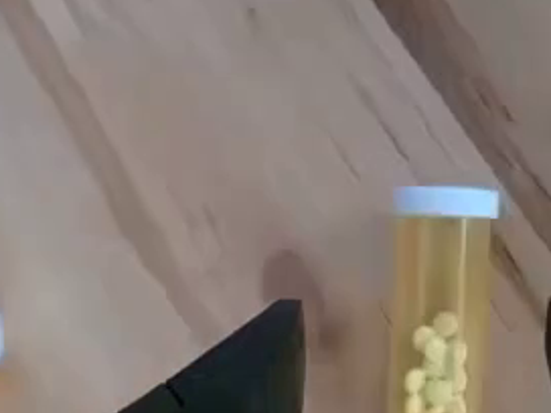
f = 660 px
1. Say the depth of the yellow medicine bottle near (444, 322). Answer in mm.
About 165 millimeters
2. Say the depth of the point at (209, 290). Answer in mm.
About 192 millimeters
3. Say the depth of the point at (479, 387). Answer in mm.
About 164 millimeters
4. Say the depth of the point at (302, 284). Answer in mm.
About 183 millimeters
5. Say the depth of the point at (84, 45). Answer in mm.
About 215 millimeters
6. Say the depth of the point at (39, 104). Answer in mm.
About 218 millimeters
